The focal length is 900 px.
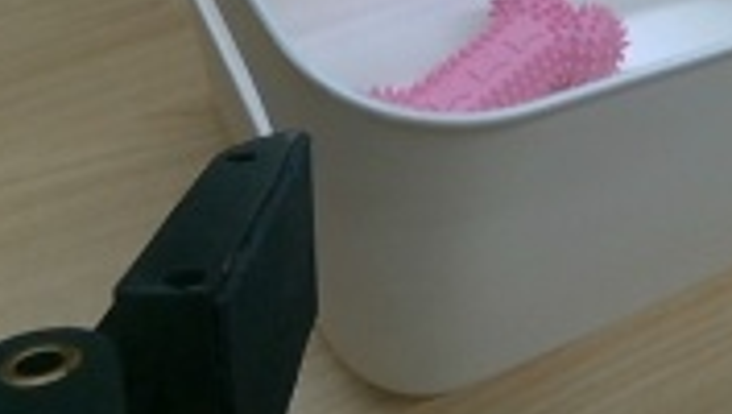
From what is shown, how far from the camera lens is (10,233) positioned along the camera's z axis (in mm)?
317

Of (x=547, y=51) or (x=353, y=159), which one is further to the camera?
(x=547, y=51)

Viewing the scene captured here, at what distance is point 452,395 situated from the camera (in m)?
0.284

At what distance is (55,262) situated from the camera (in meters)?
0.311

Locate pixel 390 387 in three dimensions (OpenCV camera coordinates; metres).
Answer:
(0.008, 0.053, 0.268)

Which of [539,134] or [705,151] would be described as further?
[705,151]

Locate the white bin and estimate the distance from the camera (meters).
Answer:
(610, 167), 0.189 meters

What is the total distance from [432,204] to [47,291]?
17.2 cm

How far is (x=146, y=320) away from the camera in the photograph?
2.88 inches

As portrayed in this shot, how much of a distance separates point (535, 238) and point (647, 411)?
0.356ft

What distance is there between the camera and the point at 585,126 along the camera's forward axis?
0.169m

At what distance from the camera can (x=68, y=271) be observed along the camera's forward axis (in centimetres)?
30.9

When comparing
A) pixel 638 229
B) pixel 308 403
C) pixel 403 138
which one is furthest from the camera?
pixel 308 403

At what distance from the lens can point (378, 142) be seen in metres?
0.164

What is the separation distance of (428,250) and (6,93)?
0.222 m

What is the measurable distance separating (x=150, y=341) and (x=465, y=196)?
11.1 centimetres

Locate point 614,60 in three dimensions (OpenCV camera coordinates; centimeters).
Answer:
(9.5, -5.6, 33.2)

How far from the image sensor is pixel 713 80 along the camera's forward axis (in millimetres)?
173
